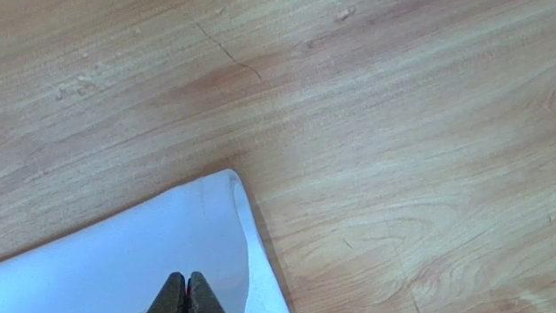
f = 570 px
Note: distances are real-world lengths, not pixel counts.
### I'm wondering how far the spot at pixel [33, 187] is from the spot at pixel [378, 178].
135 mm

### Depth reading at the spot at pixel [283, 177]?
220 mm

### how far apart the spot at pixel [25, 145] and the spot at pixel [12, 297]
70 mm

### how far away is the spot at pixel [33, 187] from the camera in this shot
217 mm

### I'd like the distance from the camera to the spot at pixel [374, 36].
208 mm

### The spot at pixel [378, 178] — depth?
222 mm

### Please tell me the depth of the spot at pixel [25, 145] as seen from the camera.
212 mm

